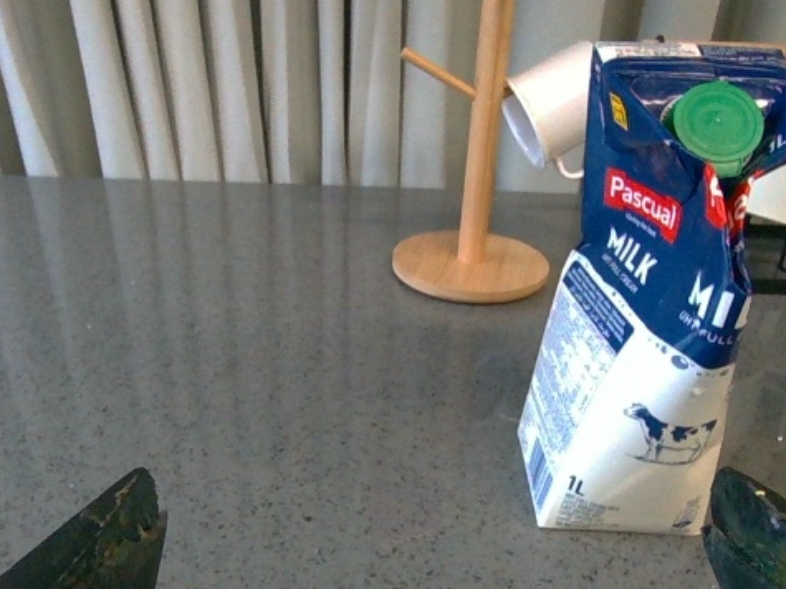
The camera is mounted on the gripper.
Input: What about the wooden mug tree at pixel (469, 263), within 280 millimeters of the jaw tips? Reply YES or NO.
Output: NO
Input: How should I move, left or right, to get my gripper in line with the green cap at pixel (715, 118)?
Output: right
Input: Side offset from my fingertips to the small white cup at pixel (546, 106)? (Unit: mm)
Output: right by 117 millimeters
Input: How deep is the green cap at pixel (715, 118) relative to the fingertips, in the gripper's pointing direction? (Unit: mm)
Output: roughly 149 millimeters
Input: how far forward along the gripper's pointing direction is the small white cup at pixel (546, 106) relative to the finger tips
(Unit: mm)
Output: roughly 394 millimeters
